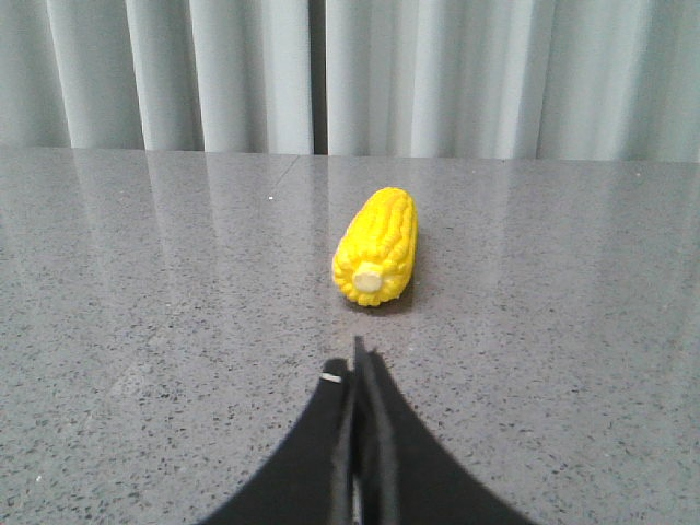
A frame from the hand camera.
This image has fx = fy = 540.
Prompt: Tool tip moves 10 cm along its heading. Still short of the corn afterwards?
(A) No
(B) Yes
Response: (B)

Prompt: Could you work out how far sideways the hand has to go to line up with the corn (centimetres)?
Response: Right 1.3 cm

